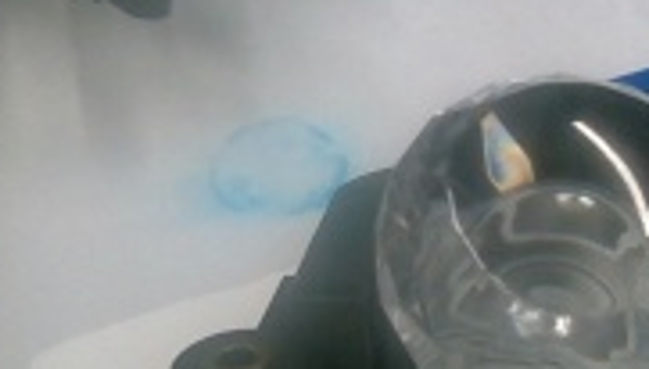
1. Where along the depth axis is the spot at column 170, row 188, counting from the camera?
about 28.7 cm
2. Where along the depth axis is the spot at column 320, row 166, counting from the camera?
about 28.4 cm
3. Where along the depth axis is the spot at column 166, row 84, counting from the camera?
about 31.9 cm
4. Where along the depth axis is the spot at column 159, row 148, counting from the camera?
about 29.8 cm
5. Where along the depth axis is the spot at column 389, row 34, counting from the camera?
about 32.4 cm
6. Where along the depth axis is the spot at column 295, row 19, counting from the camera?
about 33.6 cm
